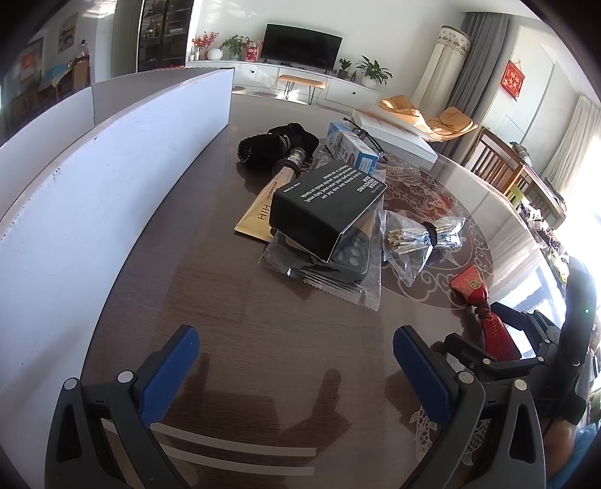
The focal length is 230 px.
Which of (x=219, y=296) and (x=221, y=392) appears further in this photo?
(x=219, y=296)

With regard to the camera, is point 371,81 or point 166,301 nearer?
point 166,301

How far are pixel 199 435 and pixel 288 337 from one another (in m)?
0.085

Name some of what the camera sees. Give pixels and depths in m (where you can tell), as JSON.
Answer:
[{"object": "gold tube", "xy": [263, 210], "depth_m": 0.196}, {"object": "blue-and-white carton", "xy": [351, 148], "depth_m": 0.238}, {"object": "clear bag", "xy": [351, 263]}, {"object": "black box", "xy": [325, 205], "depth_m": 0.158}]

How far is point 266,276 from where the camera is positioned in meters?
0.168

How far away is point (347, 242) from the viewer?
0.606 ft

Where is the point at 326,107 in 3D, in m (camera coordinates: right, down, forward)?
(0.391, -1.829, 2.279)

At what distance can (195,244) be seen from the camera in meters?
0.172

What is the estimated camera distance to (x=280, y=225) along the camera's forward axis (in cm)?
17.3

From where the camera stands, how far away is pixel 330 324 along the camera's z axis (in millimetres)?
155

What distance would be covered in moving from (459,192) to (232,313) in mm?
483

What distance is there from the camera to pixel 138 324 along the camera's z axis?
124 mm

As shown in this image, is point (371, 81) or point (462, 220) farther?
point (371, 81)

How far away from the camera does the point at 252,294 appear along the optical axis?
0.157 m

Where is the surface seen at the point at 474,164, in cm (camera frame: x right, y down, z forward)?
(195.9, -105.3, 177.3)

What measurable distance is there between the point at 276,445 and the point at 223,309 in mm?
93

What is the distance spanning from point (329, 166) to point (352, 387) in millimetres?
184

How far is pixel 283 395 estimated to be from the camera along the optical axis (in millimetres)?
120
